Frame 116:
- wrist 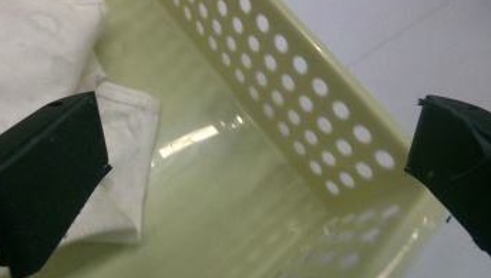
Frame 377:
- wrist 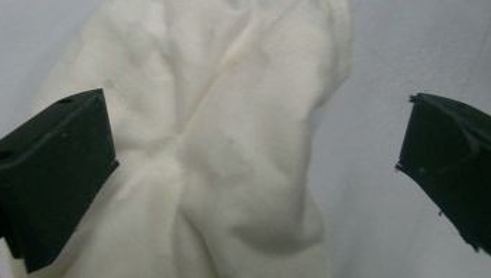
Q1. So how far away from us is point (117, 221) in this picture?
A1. 8.7cm

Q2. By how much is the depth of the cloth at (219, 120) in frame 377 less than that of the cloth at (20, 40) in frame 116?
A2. 6.2cm

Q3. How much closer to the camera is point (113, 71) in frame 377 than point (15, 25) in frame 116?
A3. 5.0cm

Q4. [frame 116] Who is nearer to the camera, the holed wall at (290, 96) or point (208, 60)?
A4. the holed wall at (290, 96)

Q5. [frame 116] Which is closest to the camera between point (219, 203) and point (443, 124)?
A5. point (443, 124)

